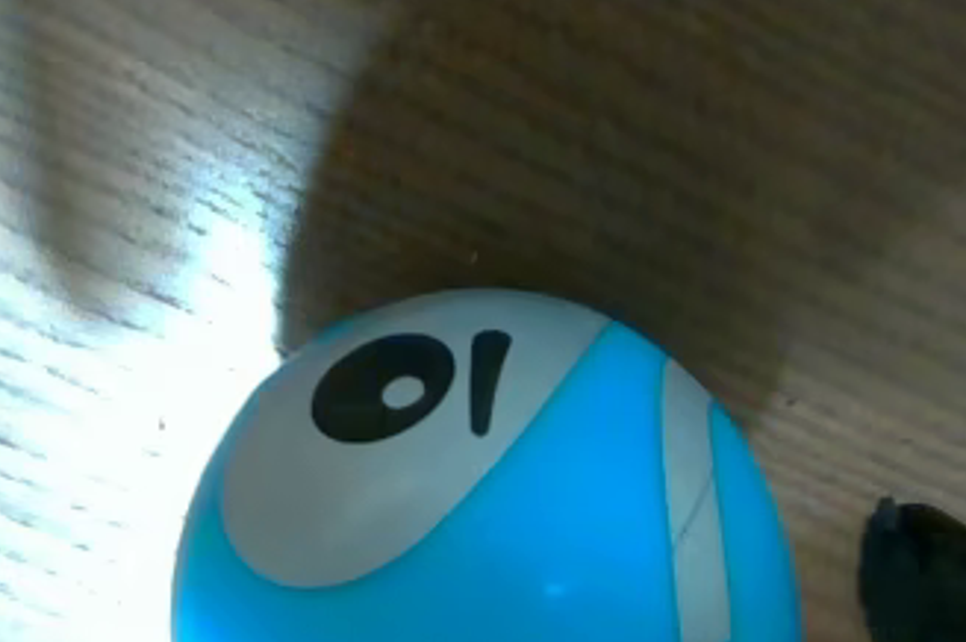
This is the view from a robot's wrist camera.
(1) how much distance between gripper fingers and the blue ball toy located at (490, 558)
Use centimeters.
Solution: 2.6 centimeters, roughly.
